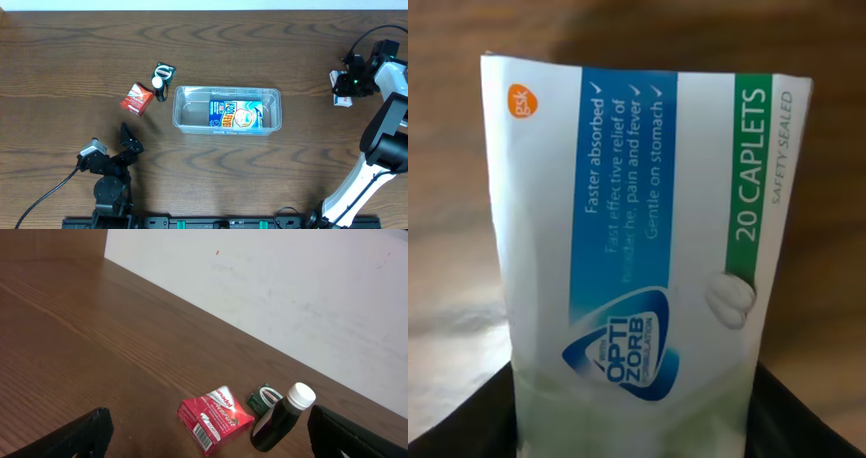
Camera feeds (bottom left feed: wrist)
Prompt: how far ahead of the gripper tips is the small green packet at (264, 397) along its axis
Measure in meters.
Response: 0.212

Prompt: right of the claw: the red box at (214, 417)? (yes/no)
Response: yes

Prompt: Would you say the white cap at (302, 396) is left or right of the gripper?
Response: right

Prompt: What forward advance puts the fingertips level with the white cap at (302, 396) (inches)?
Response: 5.2

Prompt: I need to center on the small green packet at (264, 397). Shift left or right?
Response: right

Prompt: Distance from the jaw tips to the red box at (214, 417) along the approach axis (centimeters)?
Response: 12.9

